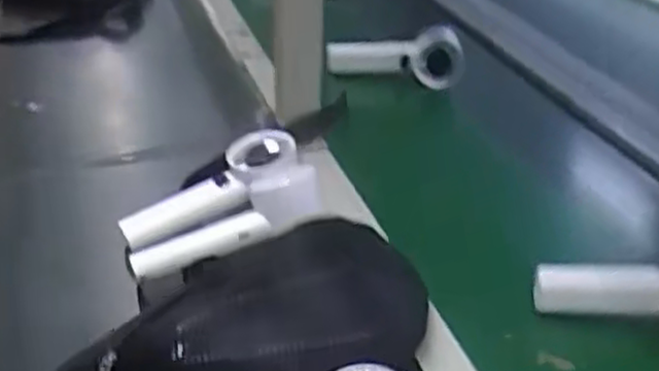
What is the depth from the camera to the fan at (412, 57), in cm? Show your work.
Edges: (327, 70), (462, 48)
Actual size across the view ≈ 16.3 cm
Size in pixels = √((462 - 327)² + (70 - 48)²) = 137 px
Focal length ≈ 780 px
Distance = focal length × actual size / size in pixels = 780 × 16.3 / 137 = 92.8 cm
